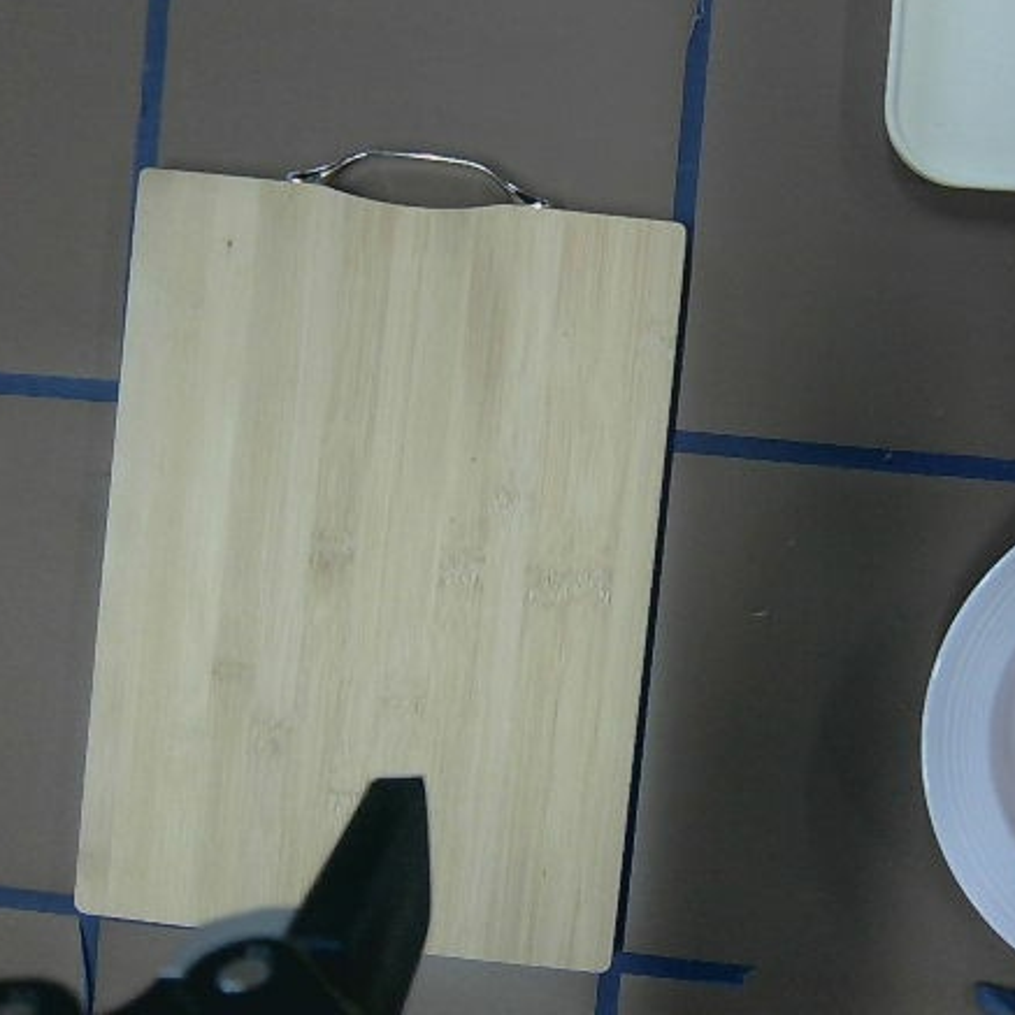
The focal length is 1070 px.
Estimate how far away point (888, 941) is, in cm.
48.9
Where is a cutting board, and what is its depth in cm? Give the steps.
Pixel: (391, 421)
Edges: (107, 542), (648, 598)
Size in the image = √((648 − 107)² + (598 − 542)²) = 544 px
Real size ≈ 24.2 cm
Distance = focal length × real size / size in the image = 1070 × 24.2 / 544 = 47.6 cm
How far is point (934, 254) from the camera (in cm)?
47.8
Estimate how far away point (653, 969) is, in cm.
48.8
